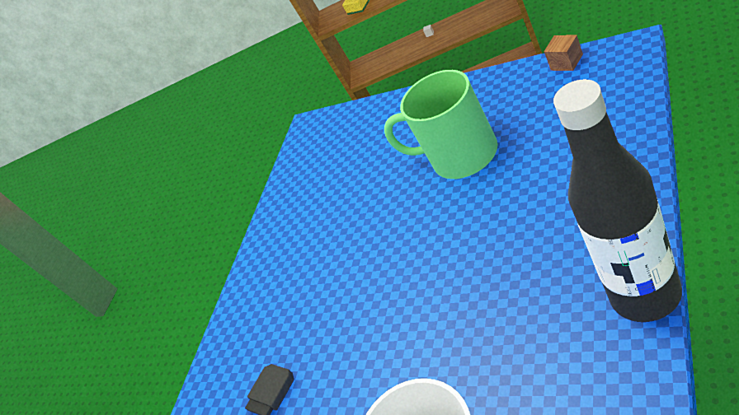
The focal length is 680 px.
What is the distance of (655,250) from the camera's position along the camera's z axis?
1.689 feet

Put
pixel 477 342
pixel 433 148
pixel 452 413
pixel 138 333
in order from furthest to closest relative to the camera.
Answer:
pixel 138 333, pixel 433 148, pixel 477 342, pixel 452 413

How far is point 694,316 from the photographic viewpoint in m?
1.485

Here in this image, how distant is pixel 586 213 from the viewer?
1.617ft

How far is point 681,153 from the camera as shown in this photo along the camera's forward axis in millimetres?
1787

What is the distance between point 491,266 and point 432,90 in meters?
0.230

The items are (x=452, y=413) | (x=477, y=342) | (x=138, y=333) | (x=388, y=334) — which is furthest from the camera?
(x=138, y=333)

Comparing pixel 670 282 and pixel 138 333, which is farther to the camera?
pixel 138 333

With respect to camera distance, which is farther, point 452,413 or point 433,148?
point 433,148

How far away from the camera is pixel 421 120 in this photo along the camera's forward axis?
2.418 ft

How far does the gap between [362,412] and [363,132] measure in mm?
419

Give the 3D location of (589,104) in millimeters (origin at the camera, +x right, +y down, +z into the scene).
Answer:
(139, -65, 434)

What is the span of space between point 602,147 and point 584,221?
0.068 meters

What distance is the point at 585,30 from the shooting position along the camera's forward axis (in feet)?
7.567

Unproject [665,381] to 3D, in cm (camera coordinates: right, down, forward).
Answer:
(23.0, 13.6, 53.3)

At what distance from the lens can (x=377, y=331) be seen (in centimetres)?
69.9

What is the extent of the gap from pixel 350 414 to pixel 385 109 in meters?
0.453

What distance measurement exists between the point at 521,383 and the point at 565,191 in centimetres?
21.7

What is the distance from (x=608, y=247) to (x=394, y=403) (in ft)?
0.653

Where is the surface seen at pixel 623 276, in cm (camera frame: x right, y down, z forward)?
(19.8, 5.4, 53.1)

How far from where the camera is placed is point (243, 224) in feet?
8.139

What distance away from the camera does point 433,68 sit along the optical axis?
2576 mm

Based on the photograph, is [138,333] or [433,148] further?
[138,333]
